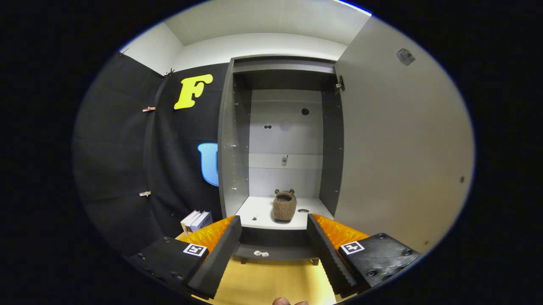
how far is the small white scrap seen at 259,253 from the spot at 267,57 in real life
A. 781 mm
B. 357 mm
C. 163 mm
A
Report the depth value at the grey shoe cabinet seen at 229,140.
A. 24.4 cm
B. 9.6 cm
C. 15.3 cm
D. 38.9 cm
D
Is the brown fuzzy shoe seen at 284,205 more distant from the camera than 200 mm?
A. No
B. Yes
B
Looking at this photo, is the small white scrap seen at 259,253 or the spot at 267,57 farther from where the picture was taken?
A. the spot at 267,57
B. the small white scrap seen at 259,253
B
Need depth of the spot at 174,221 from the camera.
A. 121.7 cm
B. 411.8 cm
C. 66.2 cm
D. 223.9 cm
C
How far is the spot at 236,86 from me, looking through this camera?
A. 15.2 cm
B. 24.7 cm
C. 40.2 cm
C
